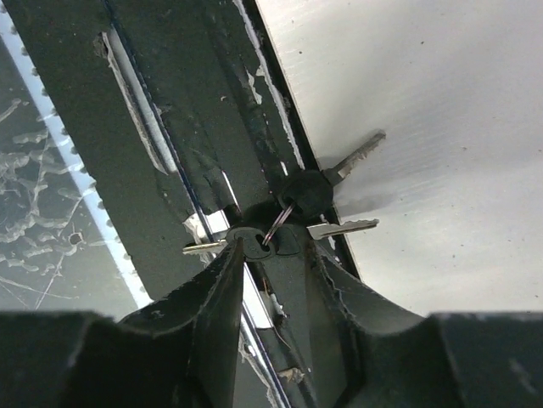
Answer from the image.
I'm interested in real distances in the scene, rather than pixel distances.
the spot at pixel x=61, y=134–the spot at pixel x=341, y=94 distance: 0.149m
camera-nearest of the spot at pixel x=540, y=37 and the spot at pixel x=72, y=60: the spot at pixel x=540, y=37
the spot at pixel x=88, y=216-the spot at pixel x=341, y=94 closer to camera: the spot at pixel x=341, y=94
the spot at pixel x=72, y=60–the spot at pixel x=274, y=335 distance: 0.174m
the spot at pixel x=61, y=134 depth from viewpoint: 0.197m
